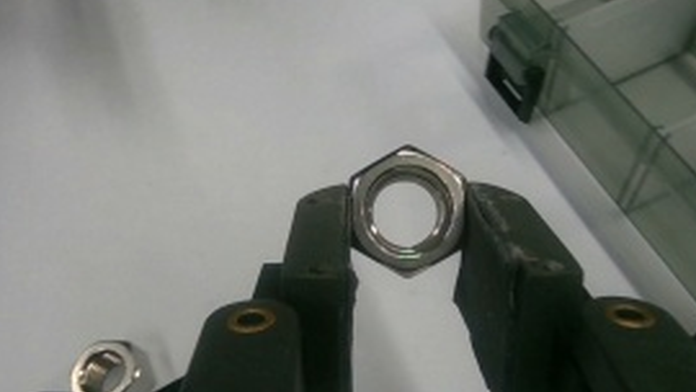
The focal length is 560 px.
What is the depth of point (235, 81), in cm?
23.7
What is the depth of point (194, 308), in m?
0.189
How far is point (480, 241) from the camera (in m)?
0.093
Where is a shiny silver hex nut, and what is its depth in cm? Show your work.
Location: (408, 166)
Edge pixels: (381, 161), (438, 260)
Apparent span = sqrt((438 - 381)**2 + (260 - 161)**2) = 114 px
True span ~ 2.2 cm
Depth = focal length * true span / apparent span = 560 * 2.2 / 114 = 10.8 cm
